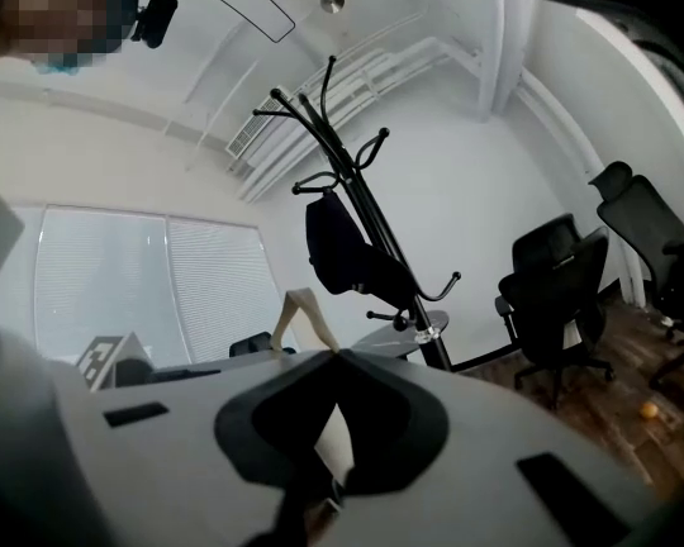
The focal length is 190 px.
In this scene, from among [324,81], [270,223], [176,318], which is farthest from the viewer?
[270,223]

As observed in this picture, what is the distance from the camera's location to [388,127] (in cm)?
165.4

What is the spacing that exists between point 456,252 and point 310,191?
150.8cm

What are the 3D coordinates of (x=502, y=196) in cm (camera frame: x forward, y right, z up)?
(127.8, 137.0, 61.4)

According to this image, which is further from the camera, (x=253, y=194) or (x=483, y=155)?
(x=253, y=194)

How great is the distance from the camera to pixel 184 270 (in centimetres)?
137.1

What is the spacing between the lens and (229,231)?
74.85 inches

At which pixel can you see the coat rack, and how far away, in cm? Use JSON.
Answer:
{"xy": [355, 200], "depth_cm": 40.3}

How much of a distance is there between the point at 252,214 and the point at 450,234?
226.4 centimetres

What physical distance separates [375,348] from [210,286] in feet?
4.887

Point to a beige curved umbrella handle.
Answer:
(305, 300)

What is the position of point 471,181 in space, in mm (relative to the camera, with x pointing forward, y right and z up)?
(1377, 1142, 772)

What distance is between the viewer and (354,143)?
183.0 centimetres

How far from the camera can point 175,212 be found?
142.2cm

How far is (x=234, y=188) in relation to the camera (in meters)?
2.146

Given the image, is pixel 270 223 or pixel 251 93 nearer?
pixel 251 93

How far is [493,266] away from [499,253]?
0.388 ft

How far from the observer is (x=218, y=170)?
199.6 cm

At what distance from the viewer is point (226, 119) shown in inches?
63.93
